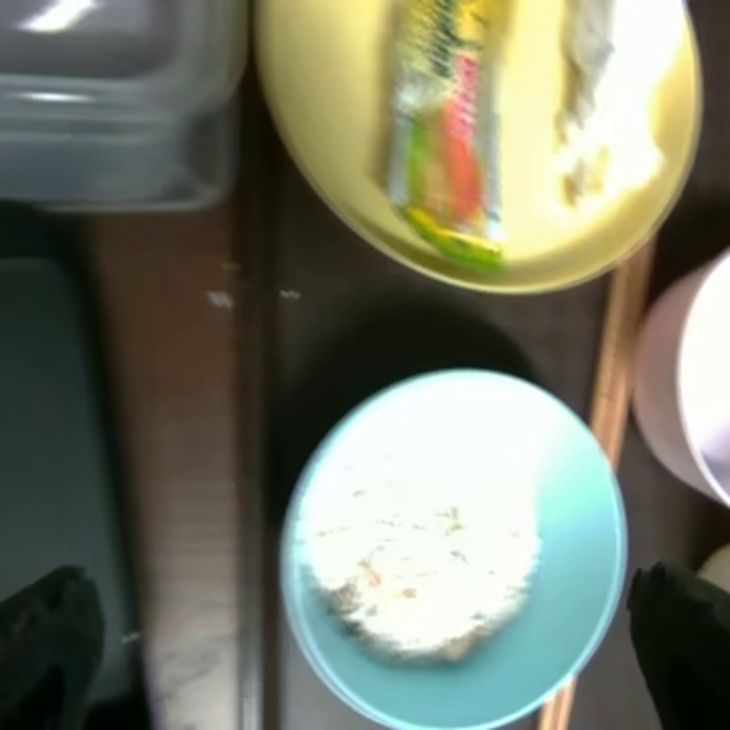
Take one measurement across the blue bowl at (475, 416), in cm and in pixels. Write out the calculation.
True size: about 12.1 cm
Edges: (282, 549), (625, 549)
Size in the image = 625 - 282 = 343 px
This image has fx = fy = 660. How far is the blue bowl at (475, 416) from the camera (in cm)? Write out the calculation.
Distance = focal length * true size / size in the image = 660 * 12.1 / 343 = 23.3 cm
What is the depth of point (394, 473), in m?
0.25
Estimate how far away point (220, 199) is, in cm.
24.7
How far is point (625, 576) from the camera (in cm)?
28.5
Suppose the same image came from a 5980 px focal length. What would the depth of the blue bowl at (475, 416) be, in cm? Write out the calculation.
Distance = focal length * true size / size in the image = 5980 * 12.1 / 343 = 211.0 cm
